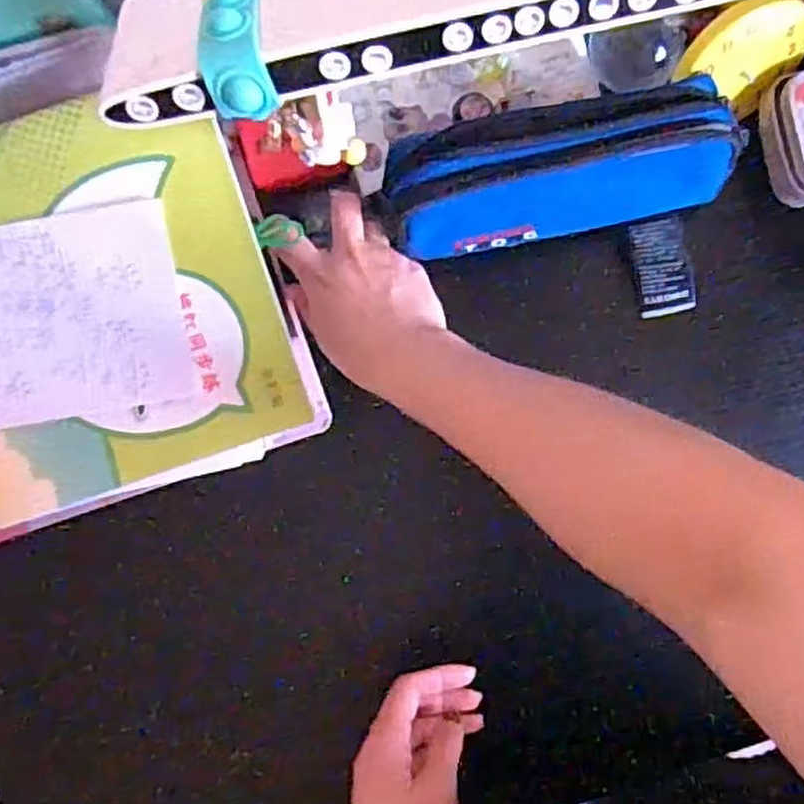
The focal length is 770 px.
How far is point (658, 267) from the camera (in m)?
0.53
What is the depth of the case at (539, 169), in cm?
49.5
